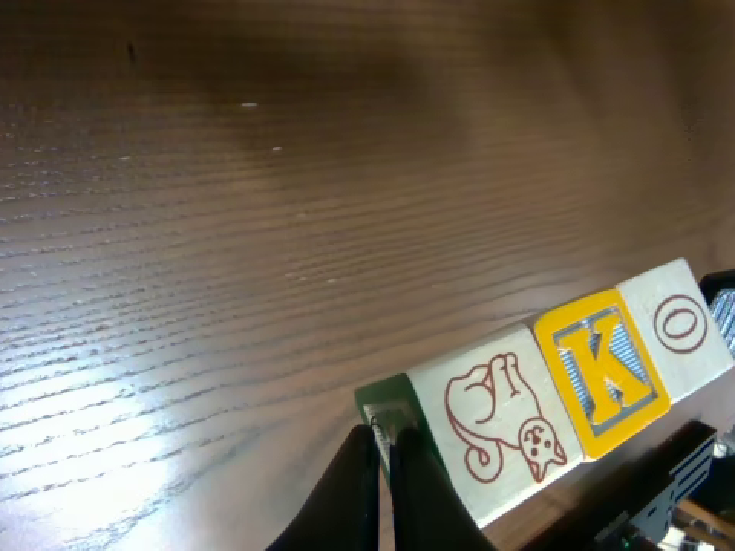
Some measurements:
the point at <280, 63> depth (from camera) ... 0.172 metres
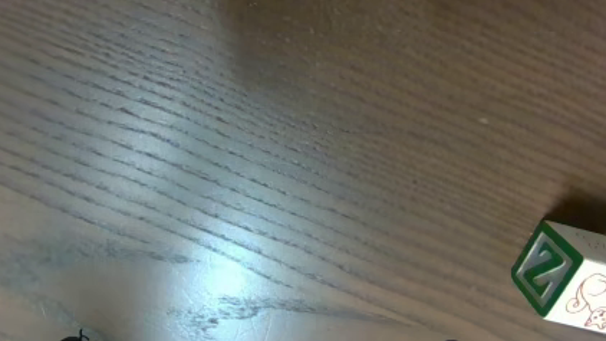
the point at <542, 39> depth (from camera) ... 0.174 metres
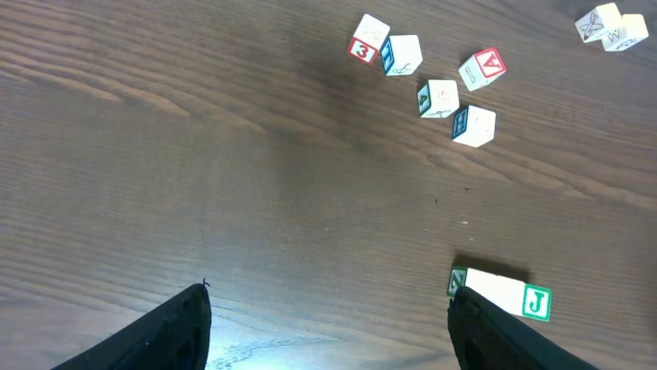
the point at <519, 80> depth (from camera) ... 0.377 metres
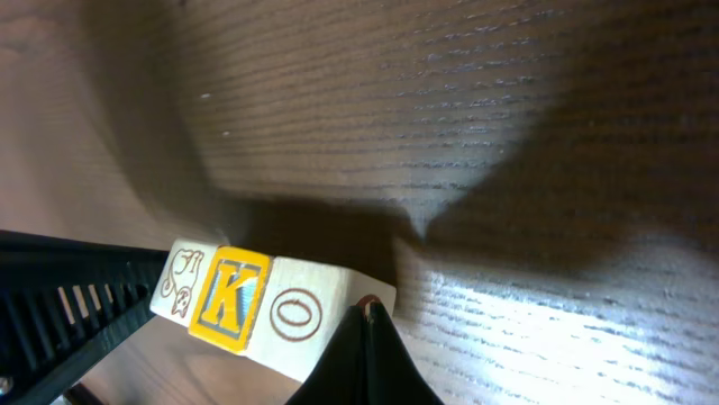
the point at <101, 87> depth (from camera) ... 0.207 metres
